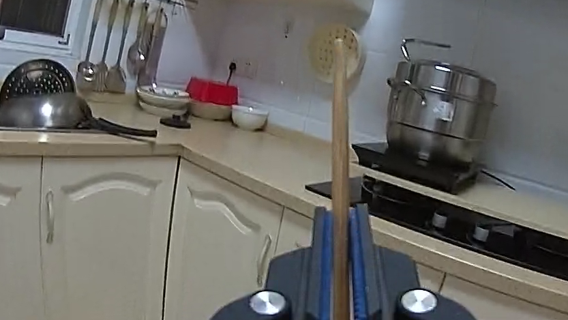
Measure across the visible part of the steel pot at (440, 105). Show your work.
Actual size ≈ 27.0 cm
Edges: (390, 91), (488, 123)
Size in the image = sqrt((488 - 390)^2 + (123 - 91)^2) = 103 px
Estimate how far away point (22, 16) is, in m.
1.18
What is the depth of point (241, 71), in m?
1.84
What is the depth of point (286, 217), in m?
0.96
